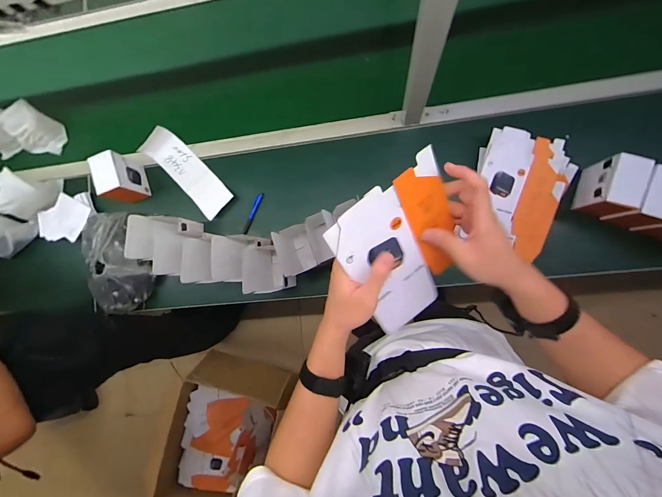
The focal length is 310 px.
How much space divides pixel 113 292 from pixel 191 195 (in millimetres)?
316

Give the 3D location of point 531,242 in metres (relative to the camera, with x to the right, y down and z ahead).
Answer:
(0.437, -0.014, 0.677)

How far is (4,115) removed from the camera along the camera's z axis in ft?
2.61

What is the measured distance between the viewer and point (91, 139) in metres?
1.01

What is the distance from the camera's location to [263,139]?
0.83 m

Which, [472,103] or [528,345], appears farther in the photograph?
[472,103]

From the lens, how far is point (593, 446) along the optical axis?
0.25 metres

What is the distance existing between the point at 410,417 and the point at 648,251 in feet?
2.52

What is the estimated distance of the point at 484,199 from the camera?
0.35 metres

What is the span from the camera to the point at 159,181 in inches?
39.67

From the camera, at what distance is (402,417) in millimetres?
346

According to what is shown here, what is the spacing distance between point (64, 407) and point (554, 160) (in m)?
2.16

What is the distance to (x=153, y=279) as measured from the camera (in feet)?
2.71

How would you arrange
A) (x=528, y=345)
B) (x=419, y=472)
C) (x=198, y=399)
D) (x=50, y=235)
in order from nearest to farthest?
(x=419, y=472) → (x=528, y=345) → (x=50, y=235) → (x=198, y=399)

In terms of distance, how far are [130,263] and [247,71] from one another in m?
0.68

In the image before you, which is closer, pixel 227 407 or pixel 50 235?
pixel 50 235

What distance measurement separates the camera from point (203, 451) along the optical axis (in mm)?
1293

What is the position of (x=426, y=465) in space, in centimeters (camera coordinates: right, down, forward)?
(8.4, 18.9, 27.3)

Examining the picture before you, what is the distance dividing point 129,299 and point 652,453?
3.106ft

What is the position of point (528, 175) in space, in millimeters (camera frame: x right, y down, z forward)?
(424, -155, 667)

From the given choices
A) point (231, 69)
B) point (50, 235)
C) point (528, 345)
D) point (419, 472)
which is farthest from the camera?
point (231, 69)

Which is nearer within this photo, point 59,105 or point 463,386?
point 463,386

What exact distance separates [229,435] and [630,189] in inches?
59.57
